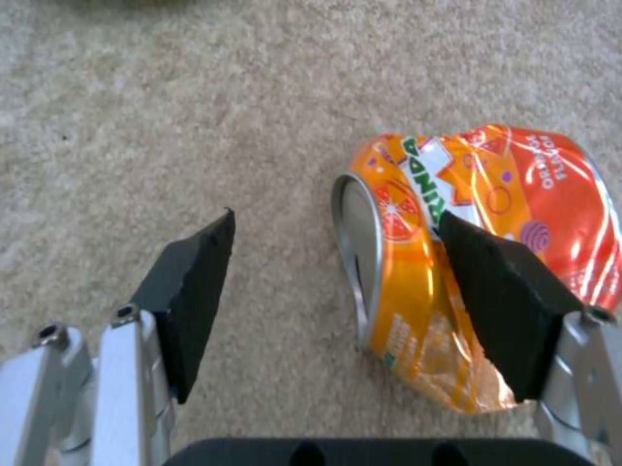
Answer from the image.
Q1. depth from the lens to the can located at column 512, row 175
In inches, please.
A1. 5.2 inches, roughly.

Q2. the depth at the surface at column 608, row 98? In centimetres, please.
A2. The surface at column 608, row 98 sits about 22.6 centimetres away.

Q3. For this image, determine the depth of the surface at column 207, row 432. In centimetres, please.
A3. I'd estimate 11.7 centimetres.

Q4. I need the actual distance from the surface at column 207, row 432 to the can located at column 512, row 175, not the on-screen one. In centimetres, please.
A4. It's about 14.5 centimetres.

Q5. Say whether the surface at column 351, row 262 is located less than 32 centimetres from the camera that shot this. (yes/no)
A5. Yes

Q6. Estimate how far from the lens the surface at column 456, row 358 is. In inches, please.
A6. 4.6 inches.

